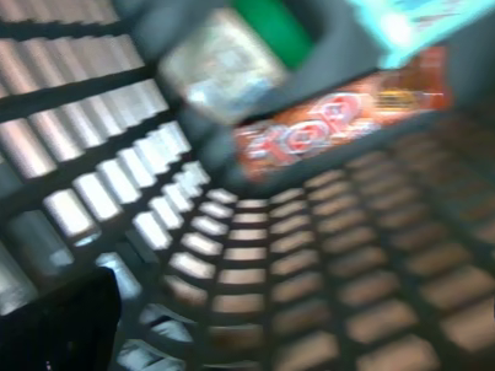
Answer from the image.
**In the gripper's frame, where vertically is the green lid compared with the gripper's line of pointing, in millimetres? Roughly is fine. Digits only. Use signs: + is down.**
-45

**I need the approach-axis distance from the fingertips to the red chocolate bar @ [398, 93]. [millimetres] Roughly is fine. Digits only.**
232

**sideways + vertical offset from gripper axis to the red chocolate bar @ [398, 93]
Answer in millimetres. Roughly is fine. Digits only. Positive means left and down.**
[-75, 27]

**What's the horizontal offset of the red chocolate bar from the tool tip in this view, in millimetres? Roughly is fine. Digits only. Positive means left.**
-75

